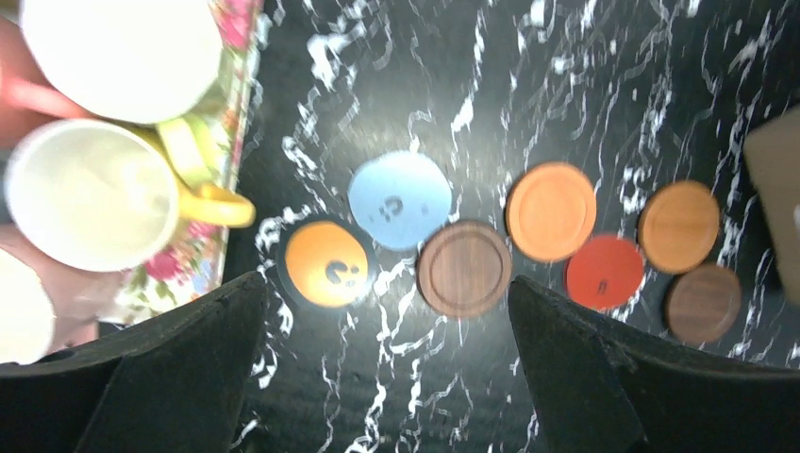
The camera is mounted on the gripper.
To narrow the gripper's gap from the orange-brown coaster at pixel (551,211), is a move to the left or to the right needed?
right
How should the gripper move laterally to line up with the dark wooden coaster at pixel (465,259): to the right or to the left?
right
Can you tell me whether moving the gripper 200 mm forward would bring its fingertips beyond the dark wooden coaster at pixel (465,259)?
yes
